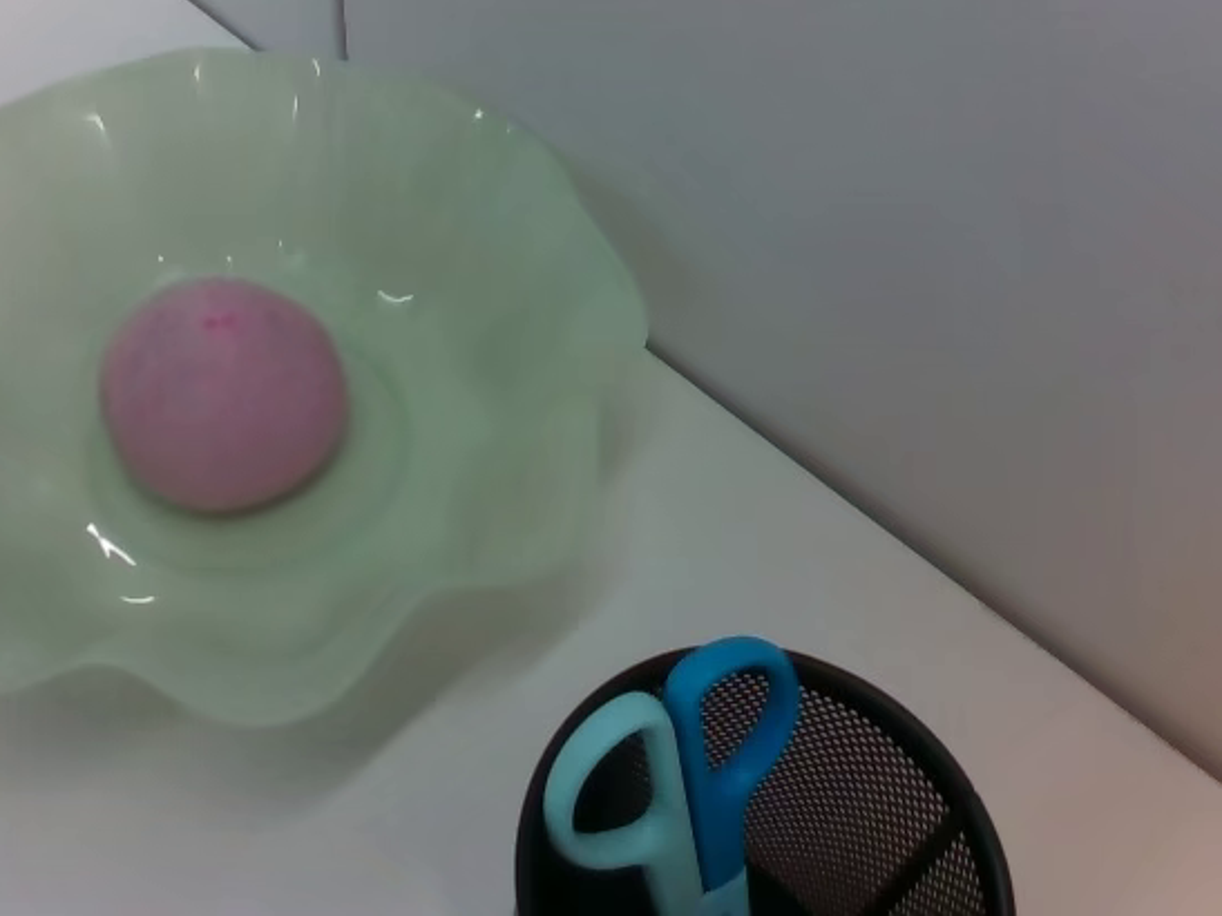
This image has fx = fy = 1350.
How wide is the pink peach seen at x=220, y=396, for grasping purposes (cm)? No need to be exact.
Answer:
Approx. 6 centimetres.
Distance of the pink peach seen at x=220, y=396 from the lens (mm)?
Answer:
Approx. 351 millimetres.
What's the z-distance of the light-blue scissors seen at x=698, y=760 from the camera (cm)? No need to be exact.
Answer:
Approx. 24 centimetres.
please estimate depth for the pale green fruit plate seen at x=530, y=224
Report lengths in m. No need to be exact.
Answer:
Approx. 0.40 metres.
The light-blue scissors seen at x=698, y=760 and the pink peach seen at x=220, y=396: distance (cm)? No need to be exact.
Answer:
Approx. 17 centimetres.
